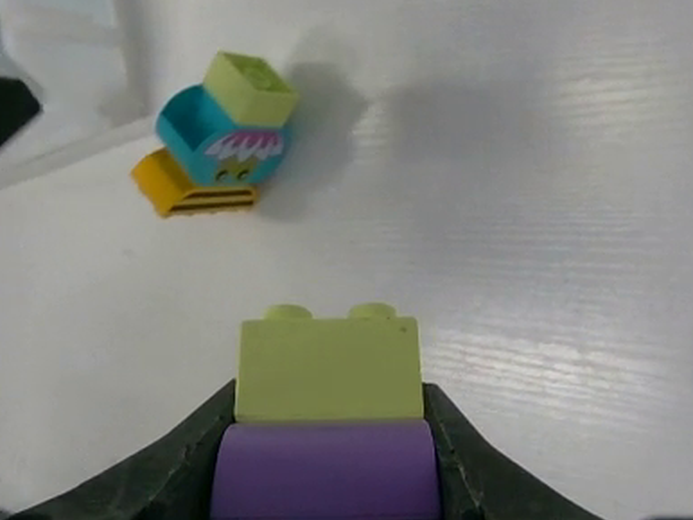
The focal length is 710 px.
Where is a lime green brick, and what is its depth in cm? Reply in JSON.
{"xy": [307, 370], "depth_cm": 12.9}
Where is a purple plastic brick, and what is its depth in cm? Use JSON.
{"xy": [313, 499], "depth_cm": 10.9}
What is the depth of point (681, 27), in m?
0.26
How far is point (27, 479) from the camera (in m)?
0.60
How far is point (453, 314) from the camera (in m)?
0.33
